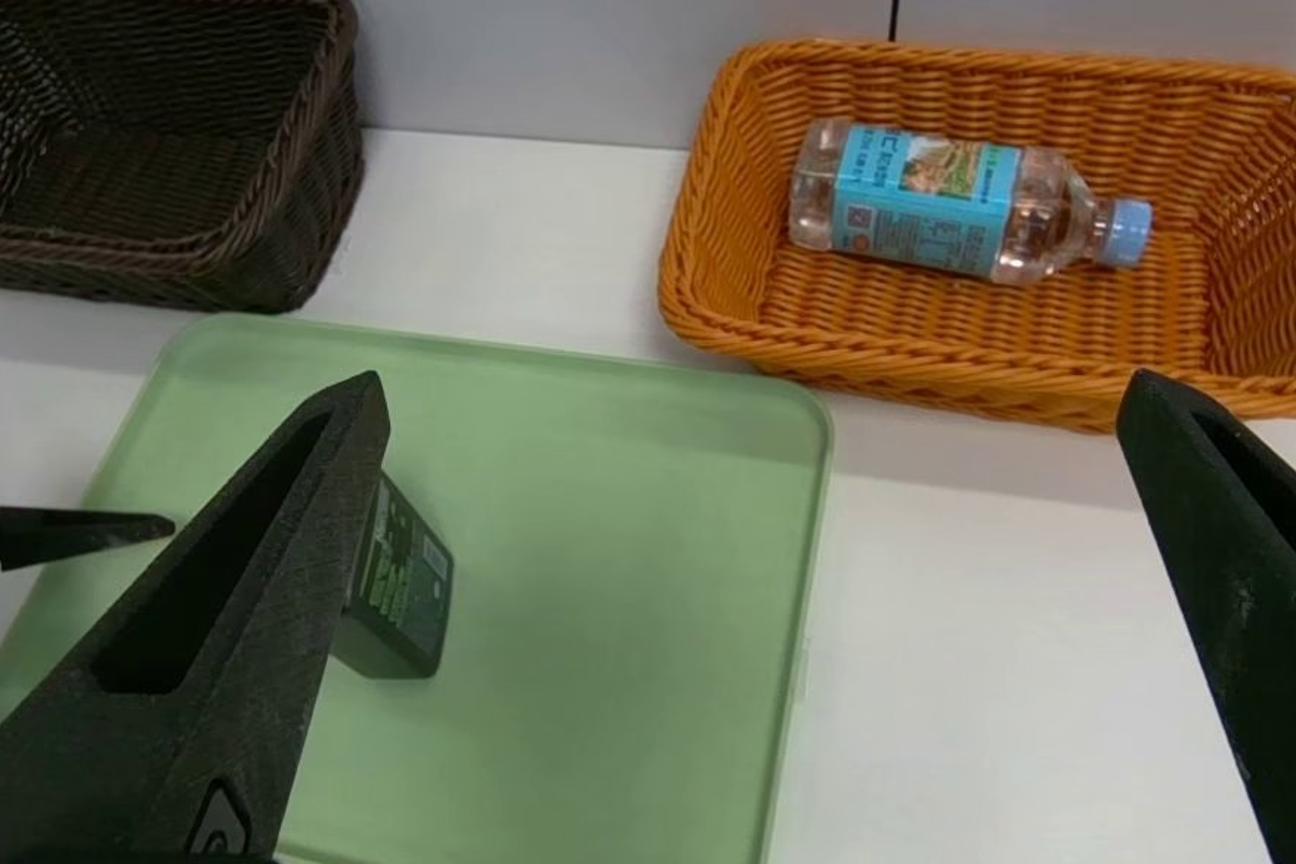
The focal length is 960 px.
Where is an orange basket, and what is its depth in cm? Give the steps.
Pixel: (1240, 309)
Opposite edges: (1013, 419), (1036, 55)
Apparent span = sqrt((1036 - 1013)^2 + (419 - 55)^2) = 365 px
Physical span ≈ 18.6 cm
Depth = focal length * physical span / apparent span = 960 * 18.6 / 365 = 48.9 cm
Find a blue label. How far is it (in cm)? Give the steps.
Pixel: (925, 183)
Opposite edges: (837, 183), (1009, 214)
Apparent span = sqrt((1009 - 837)^2 + (214 - 183)^2) = 175 px
Physical span ≈ 8.4 cm
Depth = focal length * physical span / apparent span = 960 * 8.4 / 175 = 46.1 cm
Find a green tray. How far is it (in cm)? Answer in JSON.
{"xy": [537, 789], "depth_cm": 41.4}
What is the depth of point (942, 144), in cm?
48.0
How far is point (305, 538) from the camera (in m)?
0.093
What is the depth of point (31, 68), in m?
0.616
